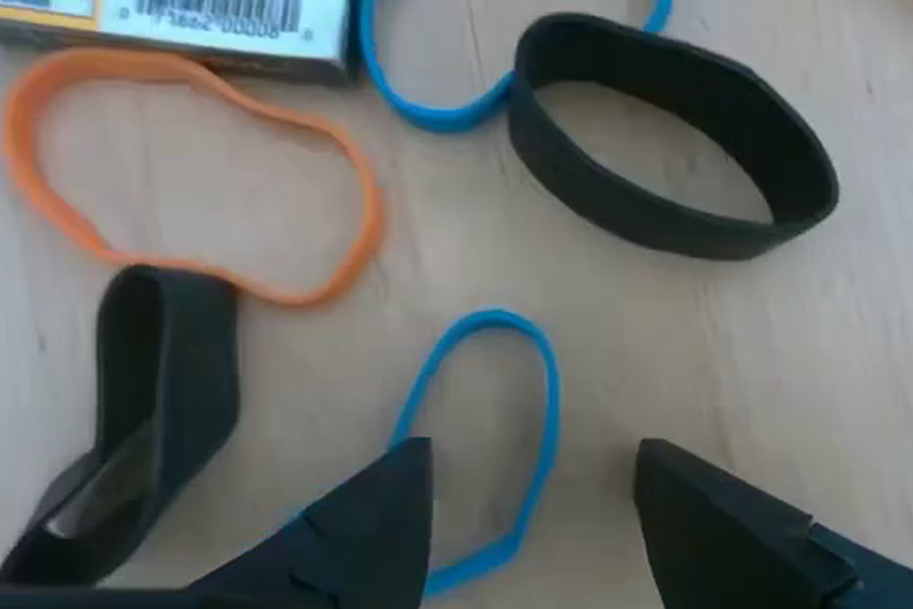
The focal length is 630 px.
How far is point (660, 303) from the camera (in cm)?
11.0
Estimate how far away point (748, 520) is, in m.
0.075
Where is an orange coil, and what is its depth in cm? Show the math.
Location: (73, 67)
Opposite edges: (2, 126), (382, 216)
Apparent size = sqrt((382 - 2)**2 + (216 - 126)**2) = 391 px
Physical size ~ 7.3 cm
Depth = focal length * physical size / apparent size = 630 * 7.3 / 391 = 11.8 cm
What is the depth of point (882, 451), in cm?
10.7
